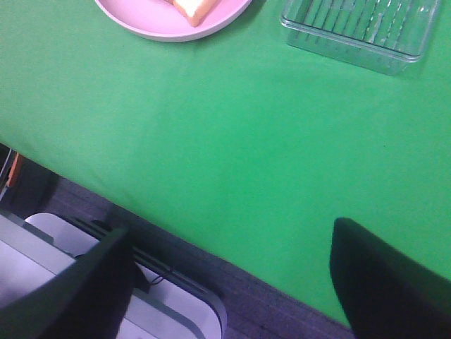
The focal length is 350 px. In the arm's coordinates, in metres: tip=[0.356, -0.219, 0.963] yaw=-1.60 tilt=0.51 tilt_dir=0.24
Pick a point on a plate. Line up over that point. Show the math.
Plate: pixel (152, 19)
Spot straight below the gripper: (254, 218)
Gap right in the picture ~ -0.112 m
Gap up in the picture ~ 0.218 m
Picture right, in the arm's axes = (cos(yaw), sin(yaw)) = (cos(-1.60), sin(-1.60)) = (-0.029, -1.000)
Picture up, in the arm's axes = (-sin(yaw), cos(yaw)) = (1.000, -0.029)
Move = gap right * picture right + gap up * picture up = -0.112 * (-0.029, -1.000) + 0.218 * (1.000, -0.029) = (0.221, 0.106) m
Target = tip + move = (0.356, -0.219) + (0.221, 0.106) = (0.577, -0.113) m
Distance to move = sqrt(0.221**2 + 0.106**2) = 0.245 m
Already lined up (within 0.02 m)? 0.245 >= 0.02, so no
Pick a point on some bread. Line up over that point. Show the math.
Bread: pixel (194, 10)
Spot straight below the gripper: (254, 218)
Gap right in the picture ~ -0.061 m
Gap up in the picture ~ 0.217 m
Picture right, in the arm's axes = (cos(yaw), sin(yaw)) = (cos(-1.60), sin(-1.60)) = (-0.029, -1.000)
Picture up, in the arm's axes = (-sin(yaw), cos(yaw)) = (1.000, -0.029)
Move = gap right * picture right + gap up * picture up = -0.061 * (-0.029, -1.000) + 0.217 * (1.000, -0.029) = (0.219, 0.055) m
Target = tip + move = (0.356, -0.219) + (0.219, 0.055) = (0.575, -0.164) m
Distance to move = sqrt(0.219**2 + 0.055**2) = 0.226 m
Already lined up (within 0.02 m)? 0.226 >= 0.02, so no
